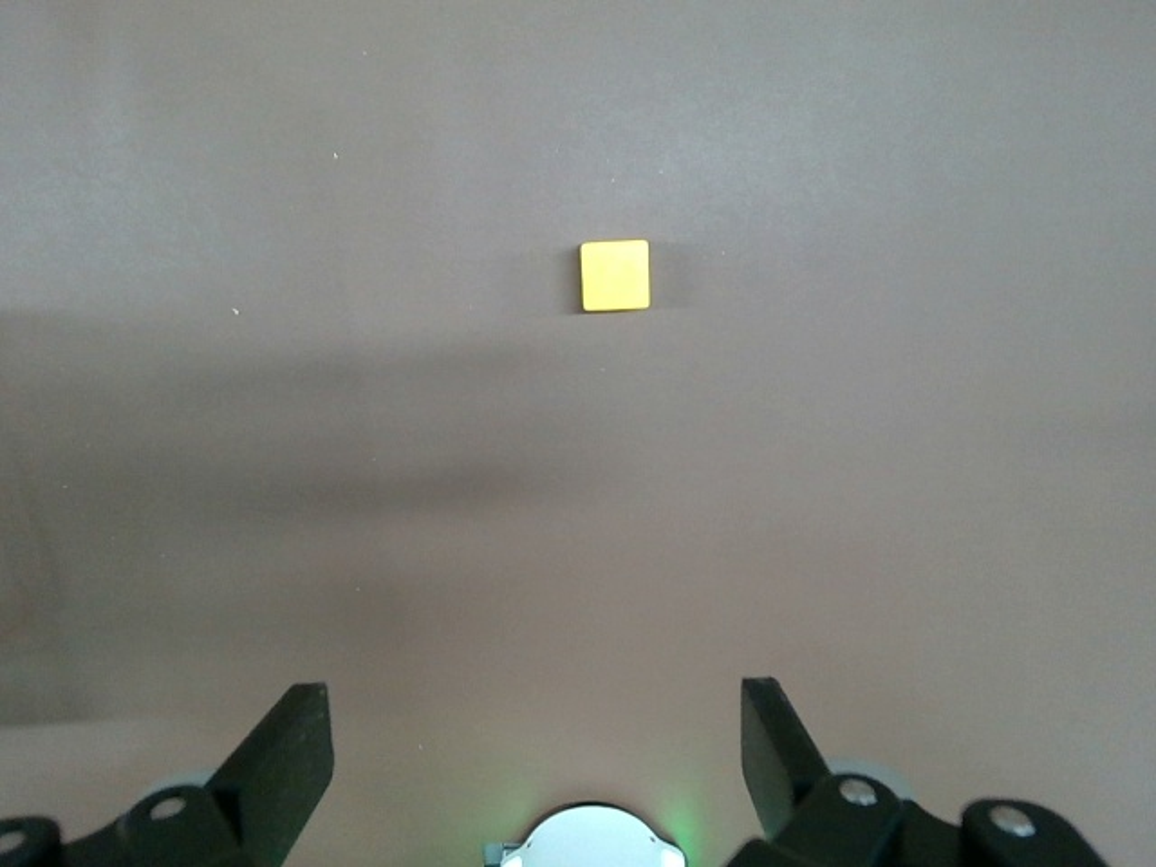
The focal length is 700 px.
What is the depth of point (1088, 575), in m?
0.629
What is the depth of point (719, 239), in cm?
55.3
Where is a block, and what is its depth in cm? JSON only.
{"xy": [615, 273], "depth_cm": 52.1}
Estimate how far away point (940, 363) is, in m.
0.579
